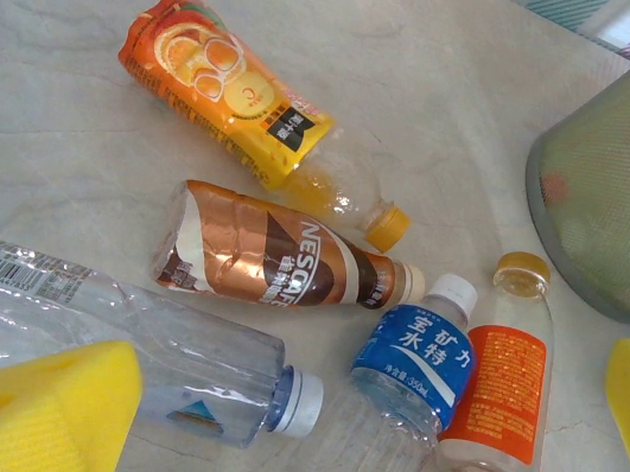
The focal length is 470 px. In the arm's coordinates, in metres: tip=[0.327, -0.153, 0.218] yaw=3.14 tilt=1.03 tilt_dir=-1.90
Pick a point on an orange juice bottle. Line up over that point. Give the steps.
Orange juice bottle: at (180, 51)
Going straight down, the gripper lands at: (211, 408)
Offset right in the picture ≈ -0.048 m
Offset up in the picture ≈ 0.183 m
Picture right, in the arm's axes = (cos(yaw), sin(yaw)) = (cos(3.14), sin(3.14)) = (-1.000, 0.002)
Picture up, in the arm's axes = (-sin(yaw), cos(yaw)) = (-0.002, -1.000)
Move = offset right × picture right + offset up × picture up = -0.048 × (-1.000, 0.002) + 0.183 × (-0.002, -1.000) = (0.048, -0.183) m
Goal = tip + move = (0.327, -0.153) + (0.048, -0.183) = (0.375, -0.336) m
Distance to move = √(0.048² + (-0.183)²) = 0.189 m
Lined up already (within 0.02 m)? 0.189 ≥ 0.02, so no
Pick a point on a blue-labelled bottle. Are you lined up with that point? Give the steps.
Blue-labelled bottle: at (379, 401)
Going straight down, the gripper lands at: (211, 408)
Offset right in the picture ≈ 0.090 m
Offset up in the picture ≈ 0.006 m
Picture right, in the arm's axes = (cos(yaw), sin(yaw)) = (cos(3.14), sin(3.14)) = (-1.000, 0.002)
Picture up, in the arm's axes = (-sin(yaw), cos(yaw)) = (-0.002, -1.000)
Move = offset right × picture right + offset up × picture up = 0.090 × (-1.000, 0.002) + 0.006 × (-0.002, -1.000) = (-0.090, -0.006) m
Goal = tip + move = (0.327, -0.153) + (-0.090, -0.006) = (0.237, -0.159) m
Distance to move = √((-0.090)² + (-0.006)²) = 0.090 m
Lined up (within 0.02 m)? 0.090 ≥ 0.02, so no
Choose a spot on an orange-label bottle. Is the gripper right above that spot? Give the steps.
Orange-label bottle: at (500, 406)
Going straight down, the gripper lands at: (211, 408)
Offset right in the picture ≈ 0.158 m
Offset up in the picture ≈ 0.003 m
Picture right, in the arm's axes = (cos(yaw), sin(yaw)) = (cos(3.14), sin(3.14)) = (-1.000, 0.002)
Picture up, in the arm's axes = (-sin(yaw), cos(yaw)) = (-0.002, -1.000)
Move = offset right × picture right + offset up × picture up = 0.158 × (-1.000, 0.002) + 0.003 × (-0.002, -1.000) = (-0.158, -0.003) m
Goal = tip + move = (0.327, -0.153) + (-0.158, -0.003) = (0.169, -0.156) m
Distance to move = √((-0.158)² + (-0.003)²) = 0.158 m
Lined up (within 0.02 m)? 0.158 ≥ 0.02, so no
